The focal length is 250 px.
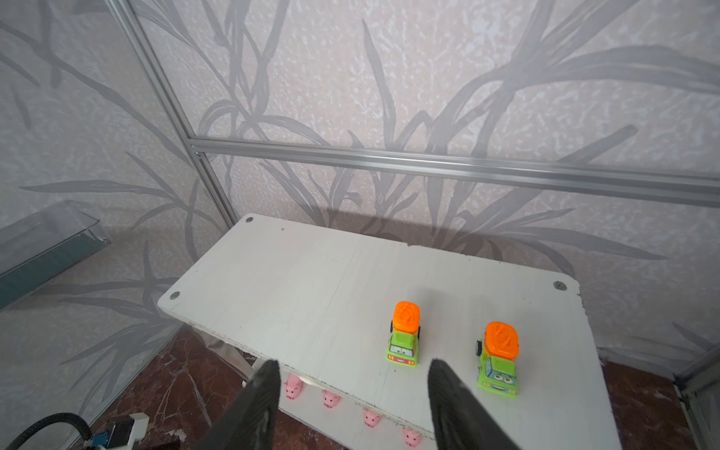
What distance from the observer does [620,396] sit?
0.484 meters

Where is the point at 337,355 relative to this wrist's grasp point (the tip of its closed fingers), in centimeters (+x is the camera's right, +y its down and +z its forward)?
(-1.2, 7.6, 17.1)

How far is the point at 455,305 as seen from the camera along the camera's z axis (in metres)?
0.287

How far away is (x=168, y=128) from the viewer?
2.291ft

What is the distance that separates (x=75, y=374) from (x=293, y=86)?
82.3cm

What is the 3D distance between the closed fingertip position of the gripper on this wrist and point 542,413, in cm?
21.5

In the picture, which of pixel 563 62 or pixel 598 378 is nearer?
pixel 598 378

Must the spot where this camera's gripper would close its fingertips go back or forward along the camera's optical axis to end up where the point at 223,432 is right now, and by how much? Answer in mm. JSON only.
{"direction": "back", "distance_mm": 32}

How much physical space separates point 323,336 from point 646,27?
0.484m

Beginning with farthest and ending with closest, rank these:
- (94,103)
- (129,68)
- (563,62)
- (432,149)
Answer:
(129,68) > (94,103) > (432,149) > (563,62)

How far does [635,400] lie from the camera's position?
477 millimetres

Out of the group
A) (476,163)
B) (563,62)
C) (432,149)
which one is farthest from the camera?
(432,149)

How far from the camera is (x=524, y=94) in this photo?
367 millimetres

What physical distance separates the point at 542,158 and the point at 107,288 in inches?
38.67

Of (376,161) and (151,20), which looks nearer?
(376,161)

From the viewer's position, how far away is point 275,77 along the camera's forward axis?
0.523 meters

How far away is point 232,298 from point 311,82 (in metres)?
0.395

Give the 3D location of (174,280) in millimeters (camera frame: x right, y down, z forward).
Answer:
(-543, 156, 787)

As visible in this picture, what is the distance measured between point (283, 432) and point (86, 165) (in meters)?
0.696

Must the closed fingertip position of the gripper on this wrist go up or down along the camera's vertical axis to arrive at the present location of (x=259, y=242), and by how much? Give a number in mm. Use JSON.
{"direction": "up", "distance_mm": 26}

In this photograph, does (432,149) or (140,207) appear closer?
(432,149)

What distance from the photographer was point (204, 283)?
368mm

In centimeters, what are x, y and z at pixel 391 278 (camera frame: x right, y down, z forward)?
(5.3, 6.2, 32.8)

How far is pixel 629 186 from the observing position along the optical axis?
13.68 inches

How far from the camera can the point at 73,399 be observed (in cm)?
61.8

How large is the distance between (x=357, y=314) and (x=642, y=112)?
434 millimetres

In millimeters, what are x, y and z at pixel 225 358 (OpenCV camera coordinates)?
(-225, 222, 458)
